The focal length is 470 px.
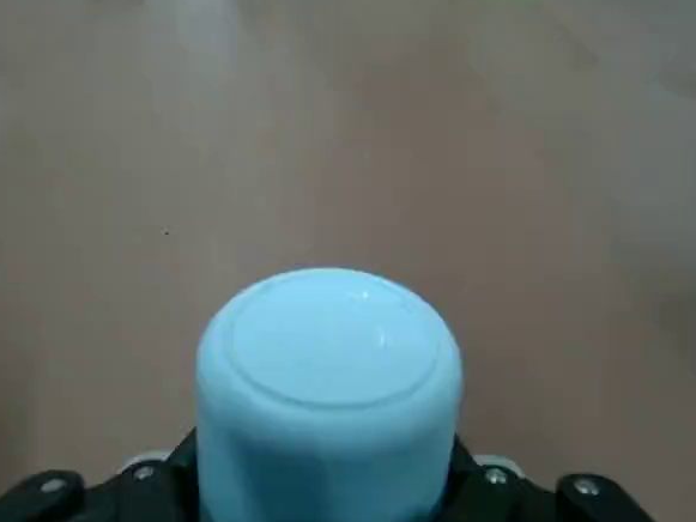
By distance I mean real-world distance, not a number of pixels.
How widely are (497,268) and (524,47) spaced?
0.367 metres

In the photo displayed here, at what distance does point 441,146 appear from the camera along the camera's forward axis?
0.512 m

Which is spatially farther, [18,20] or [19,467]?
[18,20]

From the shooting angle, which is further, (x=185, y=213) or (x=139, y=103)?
(x=139, y=103)

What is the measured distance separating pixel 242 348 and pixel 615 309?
1.302 ft

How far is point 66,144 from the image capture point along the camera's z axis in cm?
51.6

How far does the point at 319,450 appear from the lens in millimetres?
81

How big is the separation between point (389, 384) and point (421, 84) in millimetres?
548

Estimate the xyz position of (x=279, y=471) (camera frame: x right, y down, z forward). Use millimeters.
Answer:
(-12, 38, 84)

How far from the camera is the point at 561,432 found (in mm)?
340

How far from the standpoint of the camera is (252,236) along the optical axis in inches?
17.46

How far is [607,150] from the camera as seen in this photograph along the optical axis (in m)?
0.509

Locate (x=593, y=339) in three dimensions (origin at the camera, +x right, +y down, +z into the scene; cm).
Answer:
(20.5, 6.6, 38.2)

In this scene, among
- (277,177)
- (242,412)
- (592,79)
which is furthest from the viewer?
(592,79)

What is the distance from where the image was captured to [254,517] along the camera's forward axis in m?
0.090

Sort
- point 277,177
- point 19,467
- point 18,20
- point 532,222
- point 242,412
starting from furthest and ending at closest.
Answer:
point 18,20 → point 277,177 → point 532,222 → point 19,467 → point 242,412

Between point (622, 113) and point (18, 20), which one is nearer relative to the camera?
point (622, 113)

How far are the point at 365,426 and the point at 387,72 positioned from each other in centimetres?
57.4

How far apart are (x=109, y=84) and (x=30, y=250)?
252 millimetres

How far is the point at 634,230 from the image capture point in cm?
44.5

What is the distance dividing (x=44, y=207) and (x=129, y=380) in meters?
0.221

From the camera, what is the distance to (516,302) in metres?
0.402

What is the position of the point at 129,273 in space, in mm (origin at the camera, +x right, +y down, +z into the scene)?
(-197, 11, 420)
